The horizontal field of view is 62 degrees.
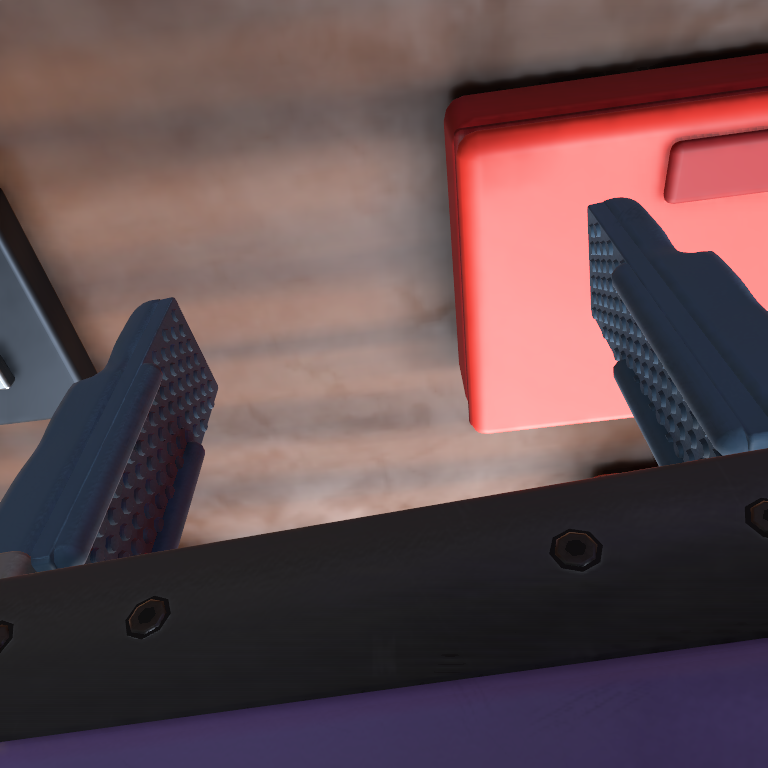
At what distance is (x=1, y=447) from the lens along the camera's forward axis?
0.345 meters

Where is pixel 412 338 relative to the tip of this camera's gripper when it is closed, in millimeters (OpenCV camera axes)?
(13, -3, 157)

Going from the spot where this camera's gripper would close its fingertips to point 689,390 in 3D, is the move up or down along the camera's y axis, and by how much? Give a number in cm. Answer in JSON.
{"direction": "down", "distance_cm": 2.0}

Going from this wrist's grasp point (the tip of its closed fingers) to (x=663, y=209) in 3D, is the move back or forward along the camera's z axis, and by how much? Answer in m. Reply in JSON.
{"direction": "forward", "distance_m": 0.061}

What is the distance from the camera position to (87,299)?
289 millimetres

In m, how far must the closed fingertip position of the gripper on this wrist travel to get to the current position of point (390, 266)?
0.136

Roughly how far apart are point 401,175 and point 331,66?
0.048 m

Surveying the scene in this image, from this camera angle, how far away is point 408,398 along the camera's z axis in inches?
13.10

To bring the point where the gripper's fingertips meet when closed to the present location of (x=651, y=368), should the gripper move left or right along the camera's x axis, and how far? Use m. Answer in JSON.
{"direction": "right", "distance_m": 0.047}

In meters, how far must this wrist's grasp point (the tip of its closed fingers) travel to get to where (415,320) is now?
0.151

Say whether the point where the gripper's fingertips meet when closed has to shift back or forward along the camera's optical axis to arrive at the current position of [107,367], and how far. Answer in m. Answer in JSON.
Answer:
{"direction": "back", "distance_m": 0.023}

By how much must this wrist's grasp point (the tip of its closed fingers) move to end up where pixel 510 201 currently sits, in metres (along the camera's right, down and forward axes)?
(0.041, -0.041, 0.057)

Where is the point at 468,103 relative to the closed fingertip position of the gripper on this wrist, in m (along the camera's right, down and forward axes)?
(0.029, -0.079, 0.072)

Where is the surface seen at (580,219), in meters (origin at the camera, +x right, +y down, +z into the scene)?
(0.066, -0.055, 0.215)

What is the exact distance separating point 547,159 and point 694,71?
0.070m

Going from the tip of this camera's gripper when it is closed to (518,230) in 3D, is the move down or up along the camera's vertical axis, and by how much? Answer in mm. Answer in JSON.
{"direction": "up", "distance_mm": 33}

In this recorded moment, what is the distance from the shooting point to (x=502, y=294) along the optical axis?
23.2 centimetres

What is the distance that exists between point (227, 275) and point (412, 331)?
0.089 meters

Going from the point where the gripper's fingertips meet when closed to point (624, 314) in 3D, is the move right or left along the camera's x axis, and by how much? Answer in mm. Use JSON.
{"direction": "right", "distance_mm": 46}

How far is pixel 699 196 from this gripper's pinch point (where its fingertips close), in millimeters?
120
